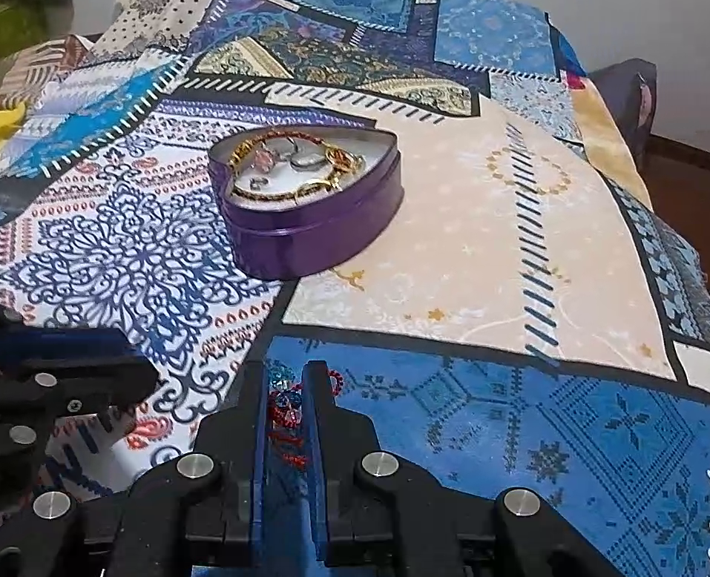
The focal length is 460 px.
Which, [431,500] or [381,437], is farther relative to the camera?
[381,437]

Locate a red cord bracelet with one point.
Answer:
(286, 418)

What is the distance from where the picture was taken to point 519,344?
0.16 meters

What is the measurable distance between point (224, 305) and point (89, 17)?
1.81 m

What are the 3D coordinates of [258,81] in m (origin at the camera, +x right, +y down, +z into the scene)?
(-0.072, -0.163, 0.330)

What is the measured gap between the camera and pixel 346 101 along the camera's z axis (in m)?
0.32

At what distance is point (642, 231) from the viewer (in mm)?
225

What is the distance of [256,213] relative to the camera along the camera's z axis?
0.18m

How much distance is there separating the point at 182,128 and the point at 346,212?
182 millimetres

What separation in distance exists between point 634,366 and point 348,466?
13.1cm

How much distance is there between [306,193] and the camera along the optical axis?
215 mm

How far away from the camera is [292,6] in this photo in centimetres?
62.4

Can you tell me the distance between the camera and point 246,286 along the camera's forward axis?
19.4 cm

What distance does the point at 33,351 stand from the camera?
0.12 meters

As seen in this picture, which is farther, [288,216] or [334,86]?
[334,86]

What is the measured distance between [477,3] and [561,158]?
0.54 metres

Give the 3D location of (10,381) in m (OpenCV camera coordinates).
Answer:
(-0.093, 0.028, 0.098)

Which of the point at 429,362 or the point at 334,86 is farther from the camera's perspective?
the point at 334,86
